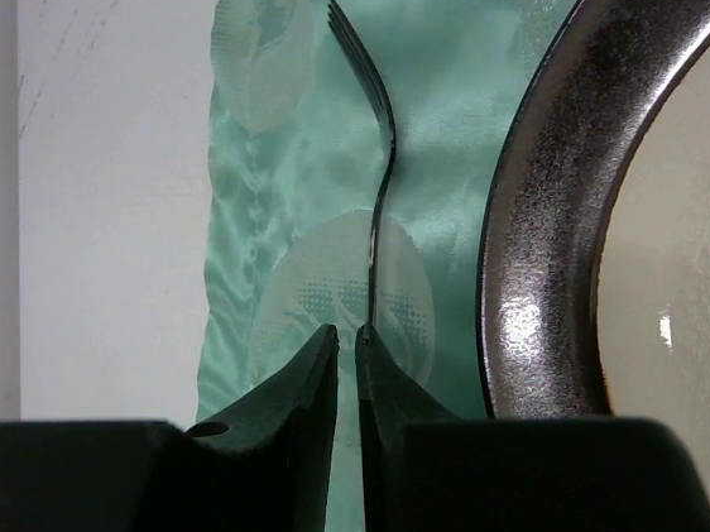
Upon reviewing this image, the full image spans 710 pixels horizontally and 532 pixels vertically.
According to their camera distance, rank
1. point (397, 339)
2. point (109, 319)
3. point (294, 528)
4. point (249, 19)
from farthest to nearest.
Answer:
point (109, 319), point (249, 19), point (397, 339), point (294, 528)

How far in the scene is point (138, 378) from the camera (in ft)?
0.932

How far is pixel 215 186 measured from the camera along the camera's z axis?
23.7 centimetres

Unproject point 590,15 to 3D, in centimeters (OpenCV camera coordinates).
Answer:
(5.3, -5.7, 11.1)

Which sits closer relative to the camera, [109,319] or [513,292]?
[513,292]

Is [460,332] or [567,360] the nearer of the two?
[567,360]

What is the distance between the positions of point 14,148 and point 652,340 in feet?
1.488

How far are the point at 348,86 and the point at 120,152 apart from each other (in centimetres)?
17.5

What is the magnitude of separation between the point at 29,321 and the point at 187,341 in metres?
0.206

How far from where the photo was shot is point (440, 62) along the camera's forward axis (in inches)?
6.28

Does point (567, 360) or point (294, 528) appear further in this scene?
point (567, 360)

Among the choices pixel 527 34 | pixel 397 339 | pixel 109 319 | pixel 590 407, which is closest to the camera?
pixel 590 407

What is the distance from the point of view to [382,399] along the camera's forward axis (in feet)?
0.285

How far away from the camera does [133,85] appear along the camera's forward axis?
28.7cm

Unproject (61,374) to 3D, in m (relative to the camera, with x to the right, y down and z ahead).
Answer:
(-0.204, 0.075, 0.347)

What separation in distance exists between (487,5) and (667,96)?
0.063 m

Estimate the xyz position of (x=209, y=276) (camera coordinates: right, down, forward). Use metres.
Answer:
(-0.069, 0.005, 0.237)

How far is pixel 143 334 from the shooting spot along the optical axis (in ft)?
0.918

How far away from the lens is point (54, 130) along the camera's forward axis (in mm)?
351

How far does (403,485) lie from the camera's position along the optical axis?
32mm

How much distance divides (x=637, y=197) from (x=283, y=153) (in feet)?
0.439

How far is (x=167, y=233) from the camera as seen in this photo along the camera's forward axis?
264 mm

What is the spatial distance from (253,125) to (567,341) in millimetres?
157
